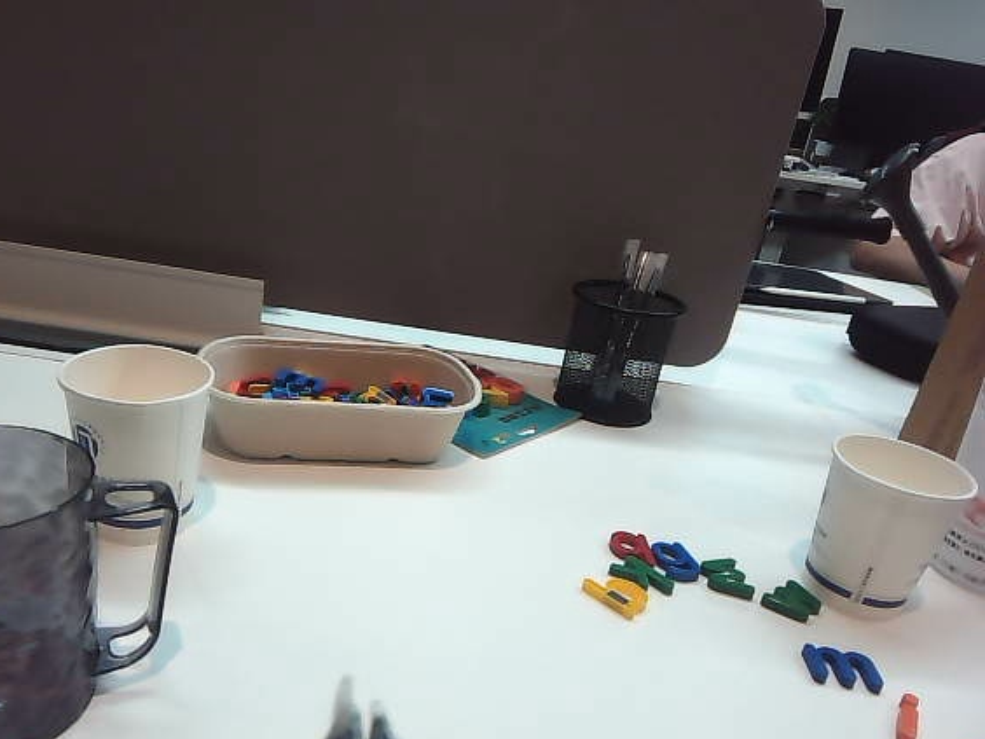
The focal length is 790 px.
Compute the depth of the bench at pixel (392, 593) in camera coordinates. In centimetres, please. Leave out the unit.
40.3
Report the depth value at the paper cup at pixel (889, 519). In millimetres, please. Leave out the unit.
413
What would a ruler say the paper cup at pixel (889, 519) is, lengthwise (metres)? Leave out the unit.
0.101
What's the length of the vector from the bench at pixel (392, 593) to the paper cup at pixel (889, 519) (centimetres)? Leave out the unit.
26.0
